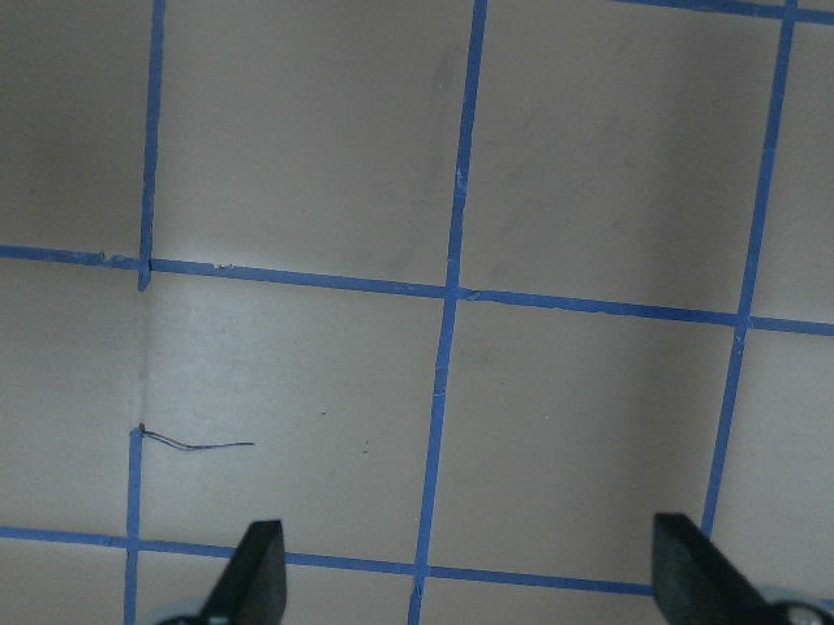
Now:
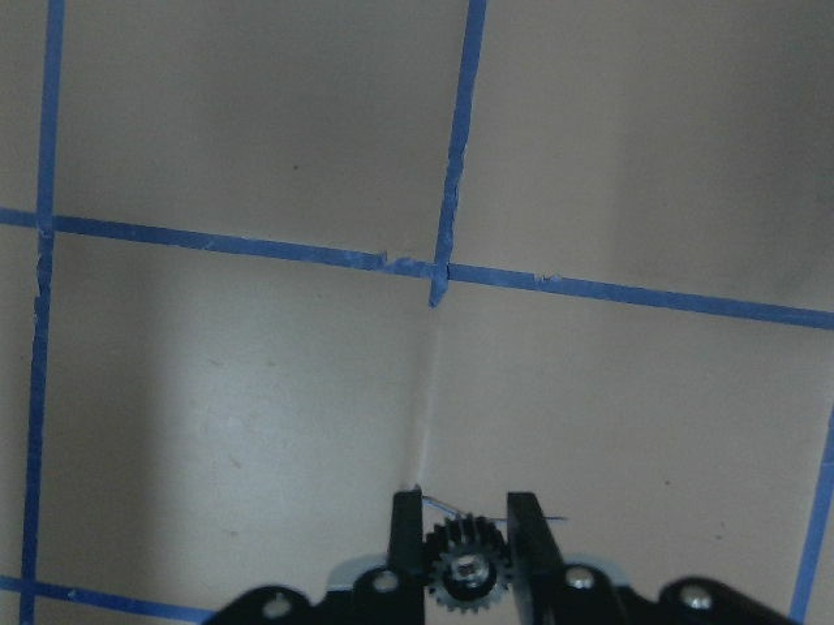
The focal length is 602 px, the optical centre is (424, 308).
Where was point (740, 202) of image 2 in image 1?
[356, 207]
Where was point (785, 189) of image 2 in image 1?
[387, 197]
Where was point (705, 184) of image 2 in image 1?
[330, 195]
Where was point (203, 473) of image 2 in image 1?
out of view
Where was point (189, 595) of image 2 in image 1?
out of view
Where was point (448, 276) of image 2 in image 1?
[151, 268]
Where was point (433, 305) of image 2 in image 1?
[141, 289]
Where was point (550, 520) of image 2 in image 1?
[242, 445]
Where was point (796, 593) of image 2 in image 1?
[426, 490]
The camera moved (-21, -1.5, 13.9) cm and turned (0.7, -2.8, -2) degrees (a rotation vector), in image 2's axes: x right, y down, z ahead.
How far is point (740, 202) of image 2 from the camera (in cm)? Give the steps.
In image 1: (356, 207)
Lens distortion: small
Without the rotation = (356, 207) rotated by (-0.7, 2.8, 2) degrees = (389, 213)
Parallax in x = 389 − 740 = -351 px
Pixels from centre = 389 − 424 = -35 px
Depth = (focal length × move right − pixels from centre × move ahead) ÷ parallax = (602 × (-21) − (-35) × 13.9) ÷ (-351) = (-12642 − (-486.5)) ÷ (-351) = -12155.5 ÷ (-351) = 34.6 cm
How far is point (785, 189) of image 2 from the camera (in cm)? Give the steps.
In image 1: (387, 197)
Lens distortion: small
Without the rotation = (387, 197) rotated by (-0.7, 2.8, 2) degrees = (420, 204)
Parallax in x = 420 − 785 = -365 px
Pixels from centre = 420 − 424 = -4 px
Depth = (focal length × move right − pixels from centre × move ahead) ÷ parallax = (602 × (-21) − (-4) × 13.9) ÷ (-365) = (-12642 − (-55.6)) ÷ (-365) = -12586.4 ÷ (-365) = 34.5 cm
